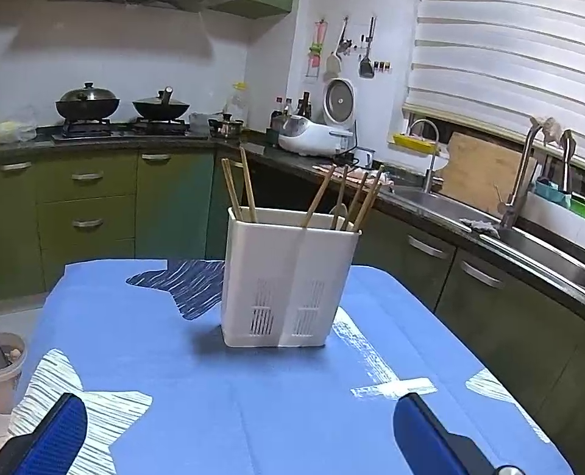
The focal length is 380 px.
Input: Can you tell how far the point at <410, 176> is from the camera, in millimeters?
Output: About 1560 millimeters from the camera.
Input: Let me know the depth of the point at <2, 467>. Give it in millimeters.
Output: I'd say 53 millimeters.
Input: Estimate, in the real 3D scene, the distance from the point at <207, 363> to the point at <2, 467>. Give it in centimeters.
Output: They're about 35.2 centimeters apart.
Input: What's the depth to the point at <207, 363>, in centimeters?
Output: It's roughly 39.3 centimeters from the lens.
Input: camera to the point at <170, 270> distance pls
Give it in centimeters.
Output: It's roughly 59.2 centimeters from the lens.
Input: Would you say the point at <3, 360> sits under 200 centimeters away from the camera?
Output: Yes.
